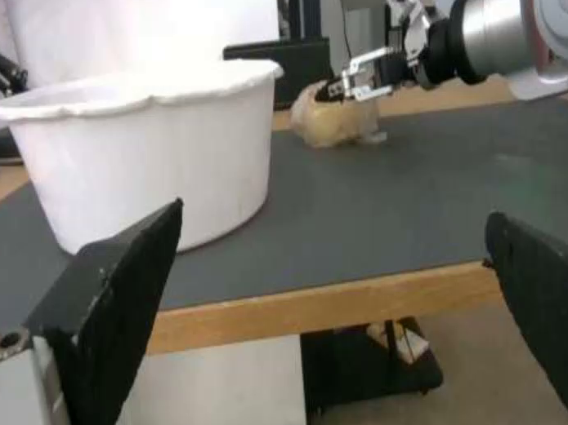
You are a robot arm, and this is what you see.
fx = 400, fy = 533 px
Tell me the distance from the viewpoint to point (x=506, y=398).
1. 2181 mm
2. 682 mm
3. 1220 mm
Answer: 3
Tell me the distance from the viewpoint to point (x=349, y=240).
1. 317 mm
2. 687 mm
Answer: 1
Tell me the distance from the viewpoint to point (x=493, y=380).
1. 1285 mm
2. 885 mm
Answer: 1
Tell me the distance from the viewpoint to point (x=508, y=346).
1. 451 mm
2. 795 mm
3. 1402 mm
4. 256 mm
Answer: 3
